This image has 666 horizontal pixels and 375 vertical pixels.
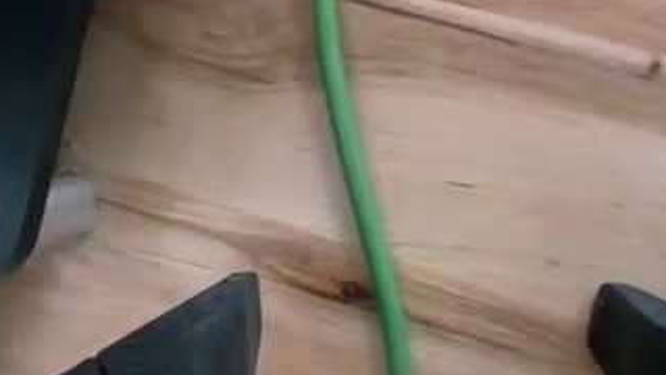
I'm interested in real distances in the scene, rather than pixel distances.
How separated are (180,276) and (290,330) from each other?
0.02m

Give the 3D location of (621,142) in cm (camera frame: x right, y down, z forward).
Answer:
(4.4, -0.7, 9.9)

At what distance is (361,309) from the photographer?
11.2 cm

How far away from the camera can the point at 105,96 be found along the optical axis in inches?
4.95

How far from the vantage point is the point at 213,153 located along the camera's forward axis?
0.392 ft

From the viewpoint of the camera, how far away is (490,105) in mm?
105

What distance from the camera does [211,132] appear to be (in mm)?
120

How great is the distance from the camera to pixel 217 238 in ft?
0.39

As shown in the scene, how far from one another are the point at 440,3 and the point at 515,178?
1.20 inches

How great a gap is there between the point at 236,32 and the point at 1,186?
4.5 centimetres

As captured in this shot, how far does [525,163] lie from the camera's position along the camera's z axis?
10.4 cm

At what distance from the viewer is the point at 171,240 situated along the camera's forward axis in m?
0.12

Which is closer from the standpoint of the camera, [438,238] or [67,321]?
[438,238]

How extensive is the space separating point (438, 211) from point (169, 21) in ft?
0.19

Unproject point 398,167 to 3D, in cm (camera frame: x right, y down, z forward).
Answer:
(1.1, -0.3, 11.0)

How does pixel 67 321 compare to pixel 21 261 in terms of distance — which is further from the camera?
pixel 67 321

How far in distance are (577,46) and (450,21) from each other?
0.066 feet

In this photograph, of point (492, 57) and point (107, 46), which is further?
point (107, 46)

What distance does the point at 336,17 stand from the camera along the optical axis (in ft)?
0.37

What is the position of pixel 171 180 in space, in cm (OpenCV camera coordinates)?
(-2.8, -0.1, 12.2)
